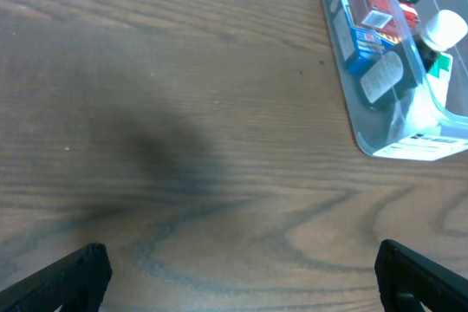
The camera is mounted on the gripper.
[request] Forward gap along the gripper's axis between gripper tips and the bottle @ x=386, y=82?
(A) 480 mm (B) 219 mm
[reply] B
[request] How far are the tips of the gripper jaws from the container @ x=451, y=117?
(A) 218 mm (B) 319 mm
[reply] A
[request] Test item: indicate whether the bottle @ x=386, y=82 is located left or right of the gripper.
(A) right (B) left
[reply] A
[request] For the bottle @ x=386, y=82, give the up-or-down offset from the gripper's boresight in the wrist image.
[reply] Up by 14 mm
